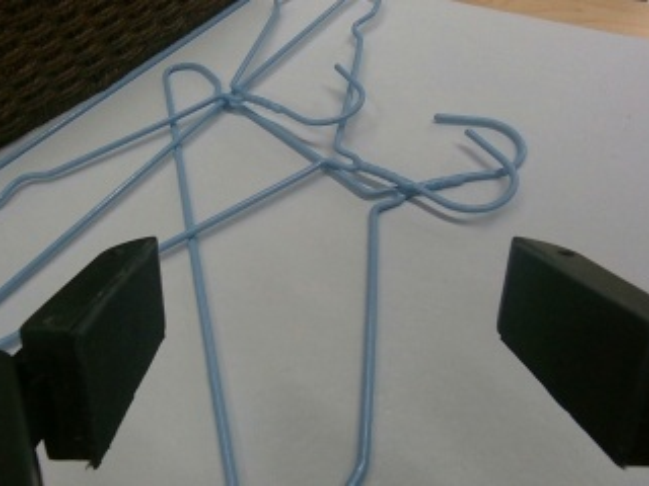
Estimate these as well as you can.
Estimate the distance from the camera to pixel x=591, y=256.
[A] 36.5 cm
[B] 22.1 cm
[C] 13.3 cm
-> [B]
Estimate the distance from the camera to pixel x=175, y=258.
[A] 23.7 cm
[B] 40.6 cm
-> [A]
Estimate the distance from the camera to pixel x=222, y=365.
[A] 117.0 cm
[B] 35.9 cm
[C] 64.8 cm
[D] 19.9 cm
-> [D]
Estimate the distance from the camera to pixel x=647, y=134.
[A] 53.8 cm
[B] 26.7 cm
[C] 108.1 cm
-> [B]
Estimate the distance from the camera to pixel x=106, y=345.
[A] 10.9 cm
[B] 17.5 cm
[C] 6.8 cm
[D] 4.3 cm
-> [C]
Estimate the distance from the camera to pixel x=264, y=31.
[A] 75.0 cm
[B] 37.4 cm
-> [B]
What's the depth to pixel x=428, y=191?
[A] 25.0 cm
[B] 14.6 cm
-> [A]
